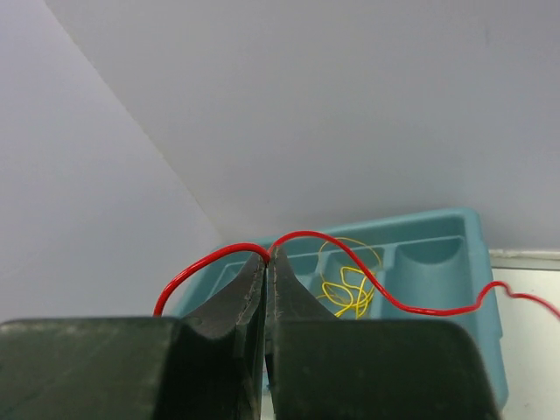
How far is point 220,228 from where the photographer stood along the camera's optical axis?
897 millimetres

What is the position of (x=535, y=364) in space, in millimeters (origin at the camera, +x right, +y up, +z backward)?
(292, -174, -392)

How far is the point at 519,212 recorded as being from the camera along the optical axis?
1.586 ft

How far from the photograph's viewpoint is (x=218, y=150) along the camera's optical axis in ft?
2.276

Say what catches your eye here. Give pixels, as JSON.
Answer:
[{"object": "single red cable", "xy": [328, 237]}]

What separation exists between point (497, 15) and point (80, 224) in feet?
2.299

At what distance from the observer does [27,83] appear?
23.09 inches

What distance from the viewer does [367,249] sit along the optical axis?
1.939 ft

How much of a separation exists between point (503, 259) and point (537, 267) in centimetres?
4.6

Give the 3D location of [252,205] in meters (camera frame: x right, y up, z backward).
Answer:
(-0.064, 0.016, -0.764)

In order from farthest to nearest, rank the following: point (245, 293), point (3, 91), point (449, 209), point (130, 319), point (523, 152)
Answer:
point (3, 91) → point (449, 209) → point (523, 152) → point (245, 293) → point (130, 319)

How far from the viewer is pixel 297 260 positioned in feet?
2.191

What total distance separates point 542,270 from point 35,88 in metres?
0.853

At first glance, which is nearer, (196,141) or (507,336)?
(507,336)

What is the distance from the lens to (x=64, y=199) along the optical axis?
24.54 inches

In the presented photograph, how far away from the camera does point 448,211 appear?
51.6cm

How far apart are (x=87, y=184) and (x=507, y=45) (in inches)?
27.13

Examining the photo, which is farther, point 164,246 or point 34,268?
point 164,246
